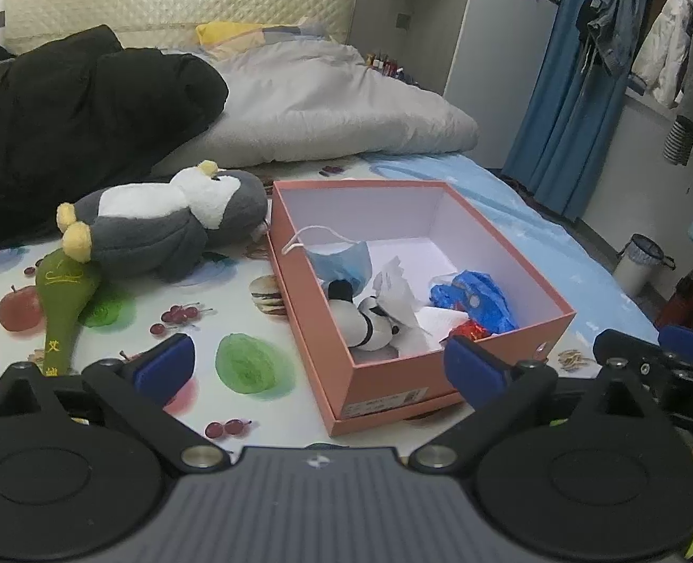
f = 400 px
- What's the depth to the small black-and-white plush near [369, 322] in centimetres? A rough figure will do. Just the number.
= 46
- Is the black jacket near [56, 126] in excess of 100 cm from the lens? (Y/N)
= N
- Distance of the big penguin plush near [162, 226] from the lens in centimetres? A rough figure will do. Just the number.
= 48
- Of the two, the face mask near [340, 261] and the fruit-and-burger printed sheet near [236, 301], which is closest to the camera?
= face mask
